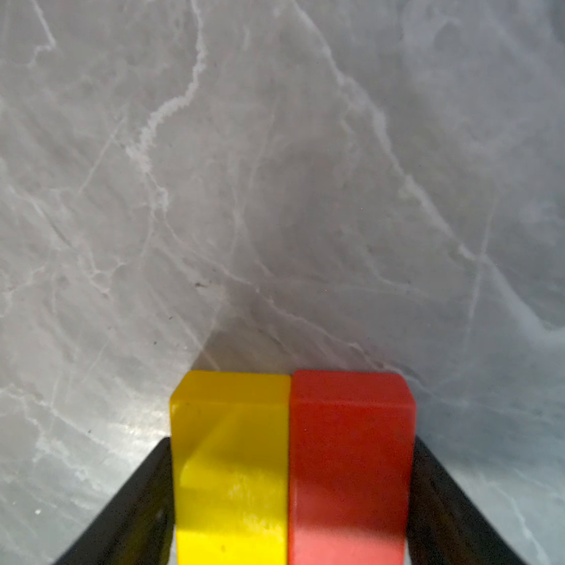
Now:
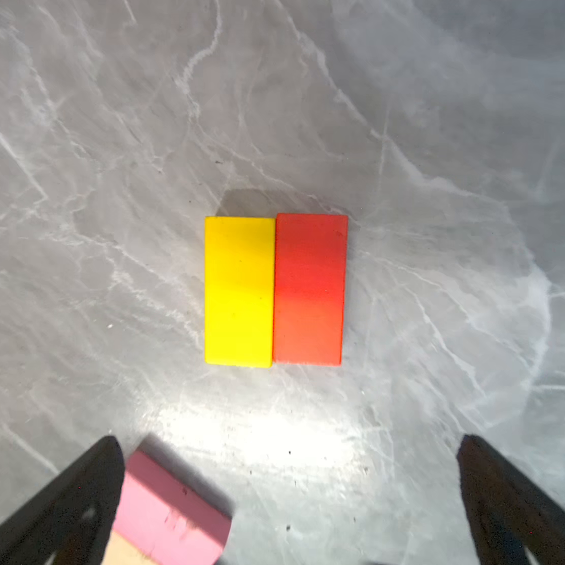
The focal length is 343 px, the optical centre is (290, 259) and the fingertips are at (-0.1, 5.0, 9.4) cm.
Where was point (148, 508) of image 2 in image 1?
out of view
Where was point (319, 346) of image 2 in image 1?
out of view
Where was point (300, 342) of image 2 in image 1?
out of view
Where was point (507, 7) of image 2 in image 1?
out of view
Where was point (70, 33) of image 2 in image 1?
out of view
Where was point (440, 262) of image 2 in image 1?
[558, 456]
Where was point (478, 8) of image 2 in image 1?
out of view
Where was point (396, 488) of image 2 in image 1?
out of view
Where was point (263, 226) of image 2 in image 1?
[273, 393]
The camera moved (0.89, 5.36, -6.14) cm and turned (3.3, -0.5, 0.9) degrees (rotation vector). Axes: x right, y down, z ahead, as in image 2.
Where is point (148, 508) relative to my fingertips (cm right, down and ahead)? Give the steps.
Same point in image 1: out of view, so can't triangulate
Depth ≈ 16.3 cm
Right of the camera ≈ -6.7 cm
Down from the camera ≈ 11.1 cm
Offset = (right, down, depth) − fingertips = (-6.7, 11.1, 16.3) − (-0.1, 5.0, 9.4) = (-6.6, 6.1, 6.9) cm
Between the fingers? no
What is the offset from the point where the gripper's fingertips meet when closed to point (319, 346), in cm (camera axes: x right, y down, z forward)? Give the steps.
Same point in image 1: out of view, so can't triangulate
Depth ≈ 14.6 cm
Right of the camera ≈ 1.2 cm
Down from the camera ≈ 3.5 cm
Offset = (right, down, depth) − fingertips = (1.2, 3.5, 14.6) − (-0.1, 5.0, 9.4) = (1.3, -1.5, 5.2) cm
Between the fingers? no
